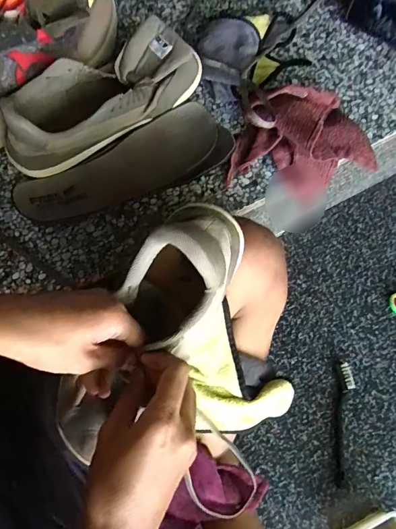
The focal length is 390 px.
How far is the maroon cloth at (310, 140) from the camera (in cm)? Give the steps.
Edges: (230, 158), (376, 159)
Physical span ~ 19.7 cm
Span in the image = sqrt((376 - 230)**2 + (159 - 158)**2) = 146 px
Distance from the camera = focal length * physical span / span in the image = 390 * 19.7 / 146 = 52.6 cm
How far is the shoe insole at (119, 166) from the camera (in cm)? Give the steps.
Edges: (24, 215), (216, 123)
Physical span ~ 28.1 cm
Span in the image = sqrt((216 - 24)**2 + (215 - 123)**2) = 213 px
Distance from the camera = focal length * physical span / span in the image = 390 * 28.1 / 213 = 51.5 cm
